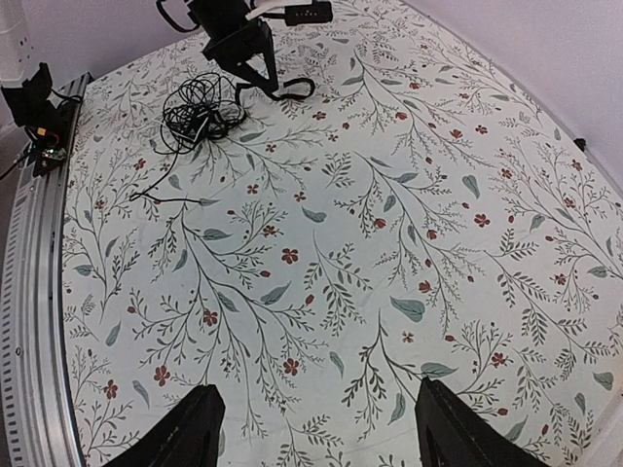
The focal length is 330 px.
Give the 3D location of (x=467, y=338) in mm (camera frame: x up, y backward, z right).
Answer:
(-94, -260, 136)

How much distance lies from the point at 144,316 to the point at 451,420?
0.31m

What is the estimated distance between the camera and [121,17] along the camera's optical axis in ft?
1.74

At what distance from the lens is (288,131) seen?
0.40 metres

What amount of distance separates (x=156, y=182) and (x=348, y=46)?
1.234 ft

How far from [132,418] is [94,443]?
0.192 feet

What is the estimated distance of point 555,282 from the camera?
272mm

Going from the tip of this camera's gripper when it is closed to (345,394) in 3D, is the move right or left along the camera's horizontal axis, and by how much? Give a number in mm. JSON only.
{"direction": "right", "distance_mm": 25}

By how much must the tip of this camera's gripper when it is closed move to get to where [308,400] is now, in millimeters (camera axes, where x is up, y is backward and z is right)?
(-86, -156, -5)

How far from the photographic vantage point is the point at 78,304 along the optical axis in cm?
30.7

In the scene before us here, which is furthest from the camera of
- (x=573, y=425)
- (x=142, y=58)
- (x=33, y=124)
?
(x=142, y=58)

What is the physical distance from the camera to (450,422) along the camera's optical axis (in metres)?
0.07

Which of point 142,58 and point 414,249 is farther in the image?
point 142,58

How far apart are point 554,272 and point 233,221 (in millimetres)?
342

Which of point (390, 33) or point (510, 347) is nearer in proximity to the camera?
point (510, 347)

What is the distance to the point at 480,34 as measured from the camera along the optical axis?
481 mm

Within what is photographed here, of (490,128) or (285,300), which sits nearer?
(285,300)

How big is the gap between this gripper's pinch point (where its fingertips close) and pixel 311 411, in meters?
0.18

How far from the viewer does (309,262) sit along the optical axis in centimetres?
31.1

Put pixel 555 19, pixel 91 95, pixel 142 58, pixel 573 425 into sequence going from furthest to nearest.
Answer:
pixel 142 58 > pixel 91 95 > pixel 555 19 > pixel 573 425

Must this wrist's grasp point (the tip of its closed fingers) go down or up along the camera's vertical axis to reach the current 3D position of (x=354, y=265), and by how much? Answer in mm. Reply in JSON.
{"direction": "up", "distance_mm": 21}

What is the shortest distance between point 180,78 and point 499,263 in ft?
1.80

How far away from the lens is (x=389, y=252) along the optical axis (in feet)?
1.01

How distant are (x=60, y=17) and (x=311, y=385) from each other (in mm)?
818

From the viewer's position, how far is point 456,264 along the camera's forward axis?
295 mm

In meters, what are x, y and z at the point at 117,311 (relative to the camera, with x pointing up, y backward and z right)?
(-0.084, -0.301, -0.205)

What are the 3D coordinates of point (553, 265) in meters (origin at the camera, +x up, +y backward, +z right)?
(-0.035, -0.281, 0.250)
